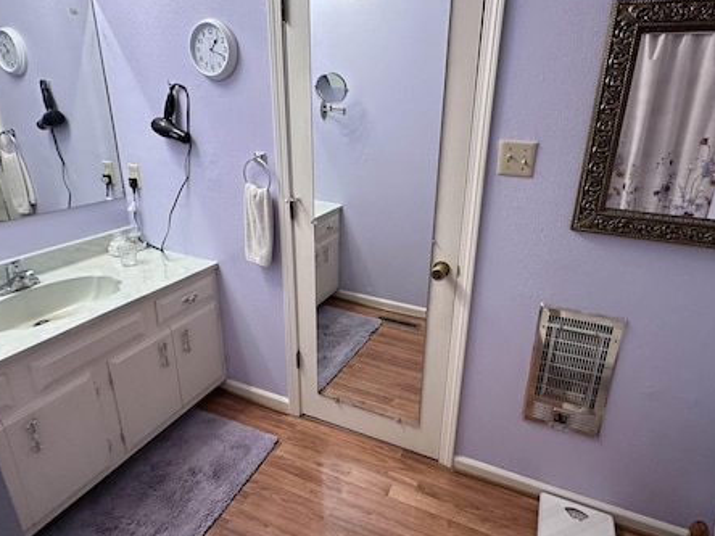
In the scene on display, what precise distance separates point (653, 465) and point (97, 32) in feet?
9.37

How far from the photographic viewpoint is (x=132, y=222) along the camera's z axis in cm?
218

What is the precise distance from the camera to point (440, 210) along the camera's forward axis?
1463mm

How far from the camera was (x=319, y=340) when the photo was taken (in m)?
1.97

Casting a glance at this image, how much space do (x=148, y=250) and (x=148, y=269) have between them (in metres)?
0.27

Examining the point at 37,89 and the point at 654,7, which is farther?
the point at 37,89

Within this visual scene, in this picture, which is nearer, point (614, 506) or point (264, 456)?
point (614, 506)

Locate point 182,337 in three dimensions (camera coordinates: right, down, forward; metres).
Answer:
(-0.77, 0.30, 1.92)

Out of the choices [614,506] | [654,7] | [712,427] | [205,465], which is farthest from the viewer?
[205,465]

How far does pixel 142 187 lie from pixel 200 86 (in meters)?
0.64

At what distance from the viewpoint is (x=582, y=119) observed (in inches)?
45.2

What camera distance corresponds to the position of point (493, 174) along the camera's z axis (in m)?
1.32

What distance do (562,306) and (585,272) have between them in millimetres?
144

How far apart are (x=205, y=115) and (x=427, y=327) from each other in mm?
1291

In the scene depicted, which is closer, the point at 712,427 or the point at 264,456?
the point at 712,427

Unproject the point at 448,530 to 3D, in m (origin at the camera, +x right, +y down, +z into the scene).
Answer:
(0.35, 0.97, 1.58)

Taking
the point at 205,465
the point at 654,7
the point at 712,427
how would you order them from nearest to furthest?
the point at 654,7
the point at 712,427
the point at 205,465

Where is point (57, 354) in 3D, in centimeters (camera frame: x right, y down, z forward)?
(-97, 27, 144)

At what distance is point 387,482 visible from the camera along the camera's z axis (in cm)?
177

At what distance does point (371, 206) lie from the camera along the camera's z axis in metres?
1.71

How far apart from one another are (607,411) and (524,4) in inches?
54.7

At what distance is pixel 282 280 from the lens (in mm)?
1868

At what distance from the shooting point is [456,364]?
1620mm
